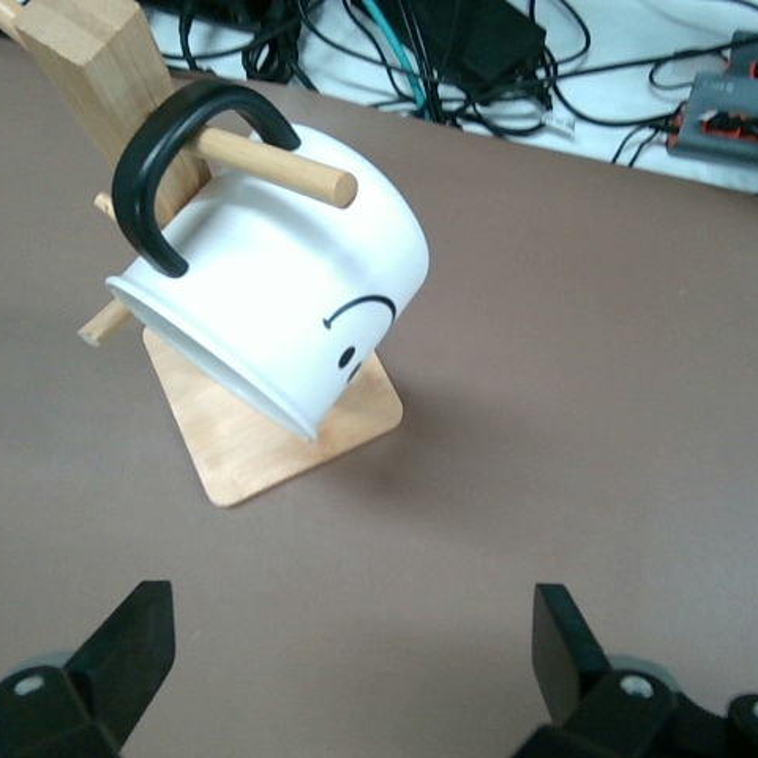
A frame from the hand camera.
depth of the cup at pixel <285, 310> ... 195 mm
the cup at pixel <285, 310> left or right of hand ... left
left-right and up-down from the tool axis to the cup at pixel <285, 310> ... left: 24 mm, then up: 83 mm
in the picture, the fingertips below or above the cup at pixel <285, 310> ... below
